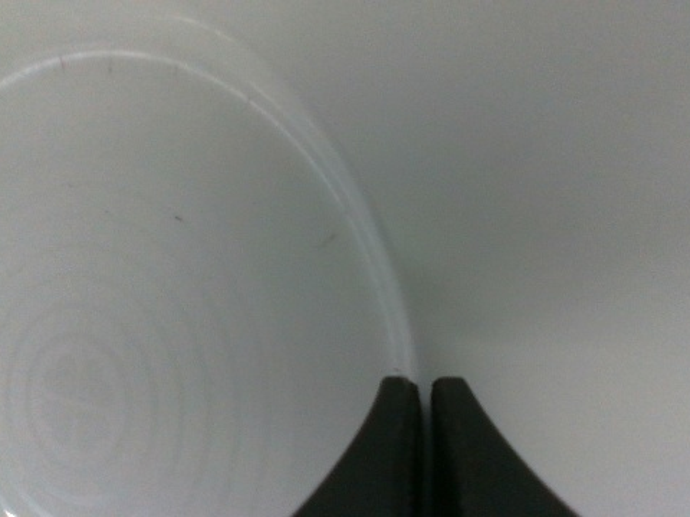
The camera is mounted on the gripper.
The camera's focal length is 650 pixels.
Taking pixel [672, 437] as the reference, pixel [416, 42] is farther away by 7.4 centimetres.
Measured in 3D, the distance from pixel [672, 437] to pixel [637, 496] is 2.3 centimetres.
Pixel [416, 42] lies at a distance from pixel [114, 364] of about 19.9 centimetres.
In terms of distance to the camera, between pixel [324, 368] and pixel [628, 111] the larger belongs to pixel [628, 111].
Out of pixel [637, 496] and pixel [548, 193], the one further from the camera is pixel [548, 193].
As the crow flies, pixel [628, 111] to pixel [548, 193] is 4.3 centimetres.
